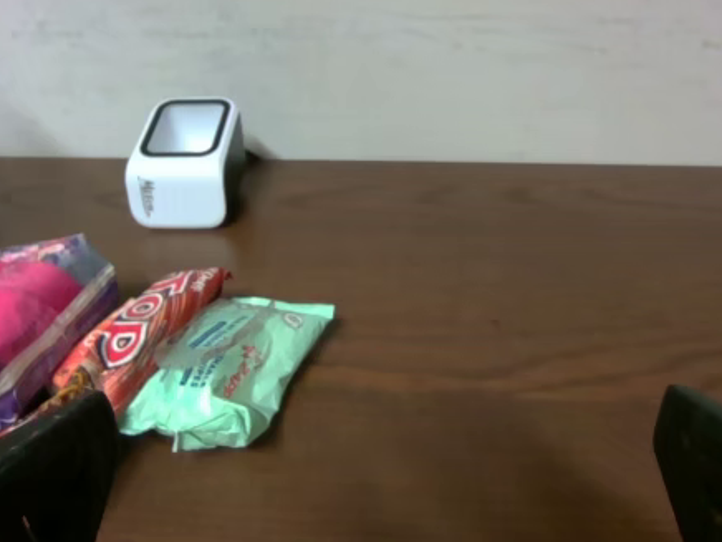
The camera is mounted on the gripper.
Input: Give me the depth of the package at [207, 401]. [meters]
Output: Depth: 0.273 m.
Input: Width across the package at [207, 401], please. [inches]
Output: Looks like 2.6 in.
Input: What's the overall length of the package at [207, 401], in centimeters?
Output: About 10.7 cm.
